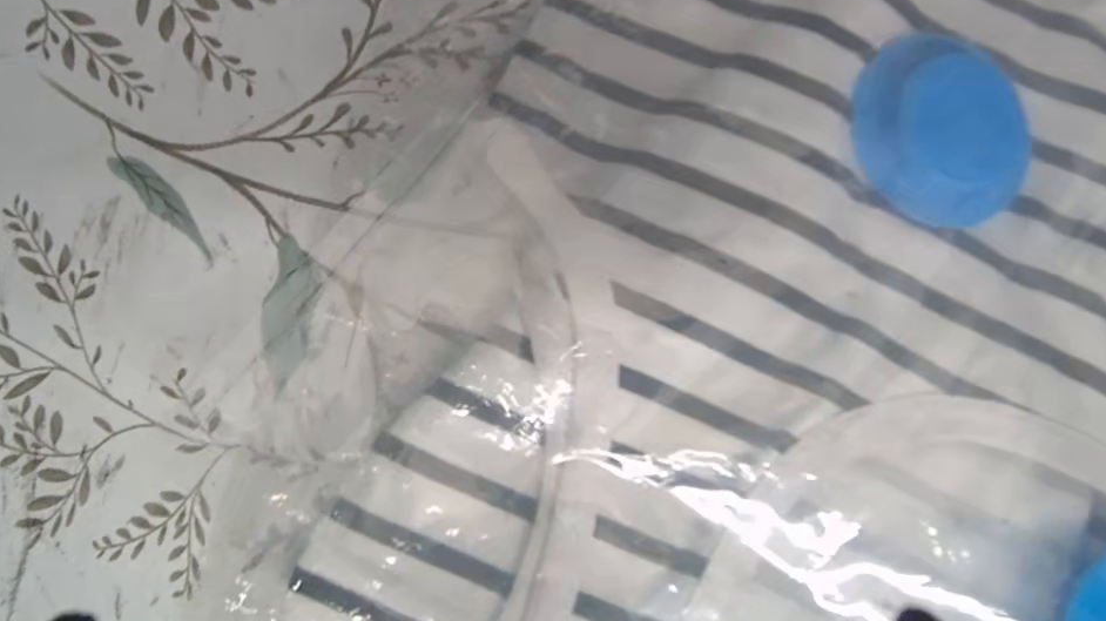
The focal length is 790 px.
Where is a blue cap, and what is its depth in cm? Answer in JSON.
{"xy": [945, 146], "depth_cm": 22.2}
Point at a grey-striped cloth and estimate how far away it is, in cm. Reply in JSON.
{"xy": [523, 542], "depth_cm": 21.0}
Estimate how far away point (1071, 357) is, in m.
0.224
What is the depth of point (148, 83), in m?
0.234
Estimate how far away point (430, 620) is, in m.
0.205
